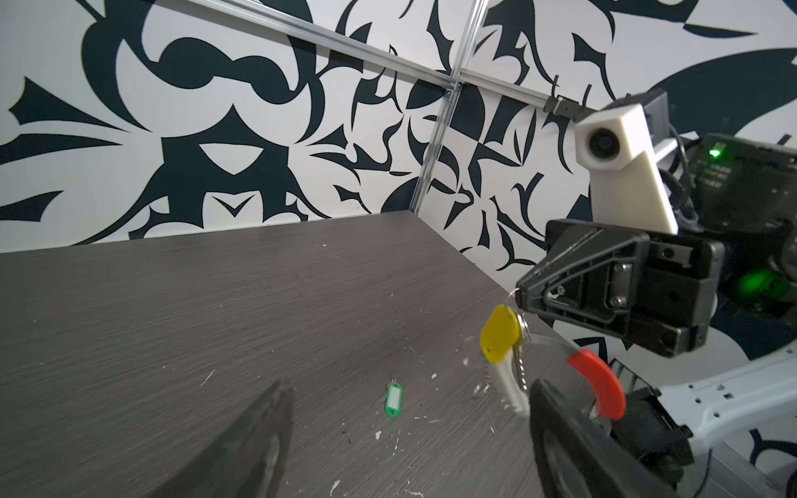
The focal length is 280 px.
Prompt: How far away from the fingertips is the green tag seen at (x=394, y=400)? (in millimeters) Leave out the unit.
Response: 377

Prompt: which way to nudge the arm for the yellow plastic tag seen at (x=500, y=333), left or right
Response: right

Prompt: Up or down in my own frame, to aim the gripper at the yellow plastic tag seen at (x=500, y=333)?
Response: down

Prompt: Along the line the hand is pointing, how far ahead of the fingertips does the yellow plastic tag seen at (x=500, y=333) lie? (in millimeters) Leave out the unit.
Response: 64

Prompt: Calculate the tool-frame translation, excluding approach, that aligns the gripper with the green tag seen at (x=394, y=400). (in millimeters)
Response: left by 19, down by 310

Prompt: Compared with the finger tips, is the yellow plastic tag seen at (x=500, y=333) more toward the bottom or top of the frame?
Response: top

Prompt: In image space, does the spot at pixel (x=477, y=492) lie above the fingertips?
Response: no

